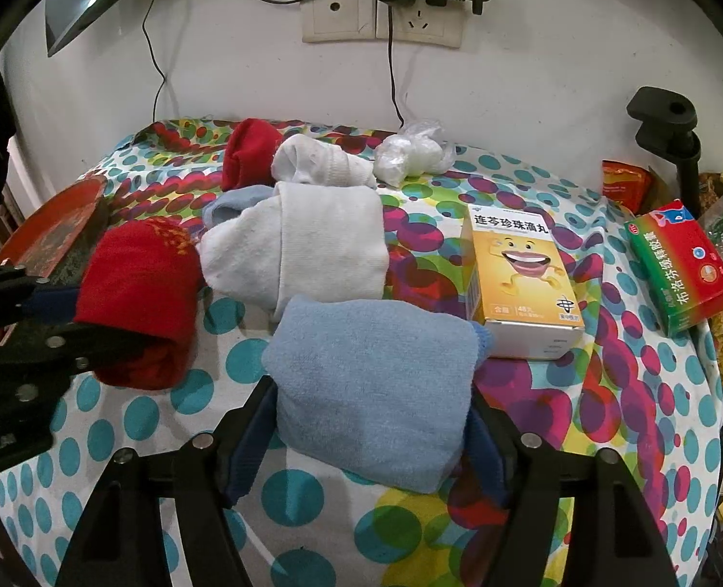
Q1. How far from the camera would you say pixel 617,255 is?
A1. 7.2 inches

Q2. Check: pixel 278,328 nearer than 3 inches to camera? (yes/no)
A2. No

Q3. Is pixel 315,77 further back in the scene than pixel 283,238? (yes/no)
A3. Yes

